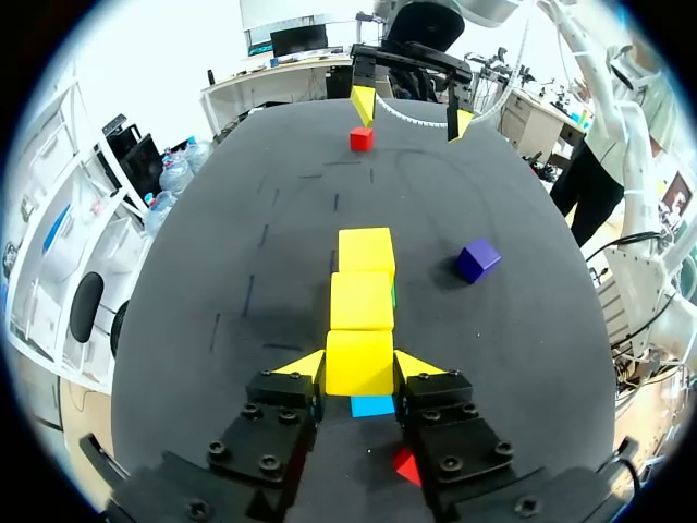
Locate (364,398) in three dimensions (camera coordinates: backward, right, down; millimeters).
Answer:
(-137, 4, 89)

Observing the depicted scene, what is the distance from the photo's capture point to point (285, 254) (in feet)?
0.788

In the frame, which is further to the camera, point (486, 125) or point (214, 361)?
point (486, 125)

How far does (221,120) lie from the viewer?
2.051 m

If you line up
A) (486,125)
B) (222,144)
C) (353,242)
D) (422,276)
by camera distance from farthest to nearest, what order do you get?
(486,125) → (222,144) → (422,276) → (353,242)

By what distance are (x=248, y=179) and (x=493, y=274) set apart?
37.2 cm

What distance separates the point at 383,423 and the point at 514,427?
0.417 ft

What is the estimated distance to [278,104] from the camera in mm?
2078

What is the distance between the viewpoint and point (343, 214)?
0.885 feet

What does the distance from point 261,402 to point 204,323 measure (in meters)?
0.181

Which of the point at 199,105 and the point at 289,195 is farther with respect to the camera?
the point at 199,105

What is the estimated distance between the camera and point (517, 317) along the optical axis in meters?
0.194

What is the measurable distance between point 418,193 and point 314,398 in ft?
0.910

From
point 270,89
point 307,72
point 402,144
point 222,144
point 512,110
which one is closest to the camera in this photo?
point 402,144

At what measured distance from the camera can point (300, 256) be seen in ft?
0.783

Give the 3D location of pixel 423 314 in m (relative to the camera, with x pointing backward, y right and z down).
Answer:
(-0.202, 0.059, 0.044)

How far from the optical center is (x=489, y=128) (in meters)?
0.446

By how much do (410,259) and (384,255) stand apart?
11.3 centimetres

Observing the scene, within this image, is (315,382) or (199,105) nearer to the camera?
(315,382)

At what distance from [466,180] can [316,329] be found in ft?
0.990

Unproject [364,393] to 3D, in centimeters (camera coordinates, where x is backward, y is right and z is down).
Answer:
(-9.1, 0.2, 5.7)

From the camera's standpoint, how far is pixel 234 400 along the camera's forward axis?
0.518 ft

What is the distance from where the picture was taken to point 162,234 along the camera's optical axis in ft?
0.874
